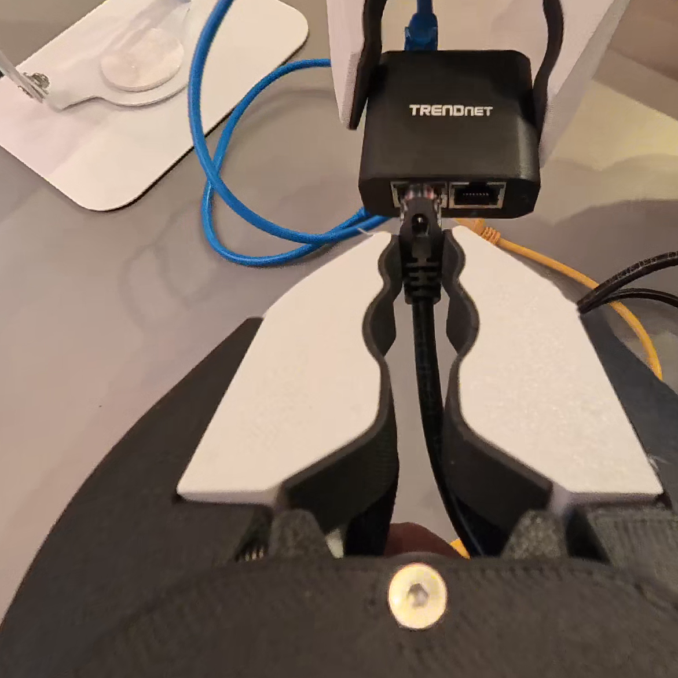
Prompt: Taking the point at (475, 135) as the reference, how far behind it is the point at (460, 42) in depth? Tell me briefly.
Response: 21.0 centimetres more distance.

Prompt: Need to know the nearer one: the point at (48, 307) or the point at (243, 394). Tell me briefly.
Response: the point at (243, 394)

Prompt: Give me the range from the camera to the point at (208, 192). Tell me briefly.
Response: It's roughly 32.8 centimetres from the lens.

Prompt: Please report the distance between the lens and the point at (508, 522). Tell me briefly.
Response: About 7.2 centimetres.

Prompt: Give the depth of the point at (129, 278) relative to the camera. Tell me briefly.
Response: I'd estimate 32.8 centimetres.

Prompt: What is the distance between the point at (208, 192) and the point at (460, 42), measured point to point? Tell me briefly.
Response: Best guess: 22.8 centimetres.

